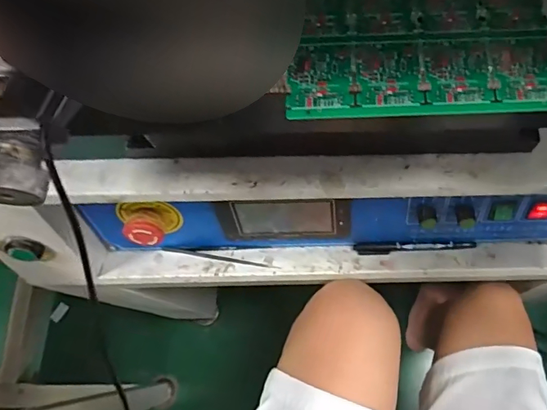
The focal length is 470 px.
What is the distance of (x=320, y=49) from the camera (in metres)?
0.22

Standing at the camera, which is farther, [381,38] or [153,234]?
[153,234]

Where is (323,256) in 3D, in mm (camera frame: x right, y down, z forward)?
(58, 59, 531)

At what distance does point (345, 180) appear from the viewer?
0.40 m

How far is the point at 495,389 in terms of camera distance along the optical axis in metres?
0.47

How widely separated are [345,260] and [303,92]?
1.104 feet

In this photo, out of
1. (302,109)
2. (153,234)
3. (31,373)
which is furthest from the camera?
(31,373)

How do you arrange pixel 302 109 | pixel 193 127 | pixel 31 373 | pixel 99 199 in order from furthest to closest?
pixel 31 373 → pixel 99 199 → pixel 193 127 → pixel 302 109

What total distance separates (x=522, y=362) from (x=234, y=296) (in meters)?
0.68

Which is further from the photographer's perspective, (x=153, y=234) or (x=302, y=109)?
(x=153, y=234)

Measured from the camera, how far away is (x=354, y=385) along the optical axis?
0.48m

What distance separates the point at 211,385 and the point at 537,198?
33.67 inches

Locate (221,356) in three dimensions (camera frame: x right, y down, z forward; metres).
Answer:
(-0.108, 0.335, 1.076)

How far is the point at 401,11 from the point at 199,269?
393 millimetres

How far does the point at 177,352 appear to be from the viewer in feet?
3.58

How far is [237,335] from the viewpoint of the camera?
1070 millimetres

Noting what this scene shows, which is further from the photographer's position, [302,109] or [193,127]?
[193,127]

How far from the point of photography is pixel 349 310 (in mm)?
508

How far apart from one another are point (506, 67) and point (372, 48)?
0.213 ft

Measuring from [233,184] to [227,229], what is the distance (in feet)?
0.36

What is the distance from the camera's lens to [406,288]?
1145 mm

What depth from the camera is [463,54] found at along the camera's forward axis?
0.697ft

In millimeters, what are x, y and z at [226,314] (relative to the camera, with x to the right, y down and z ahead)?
(-97, 240, 1068)
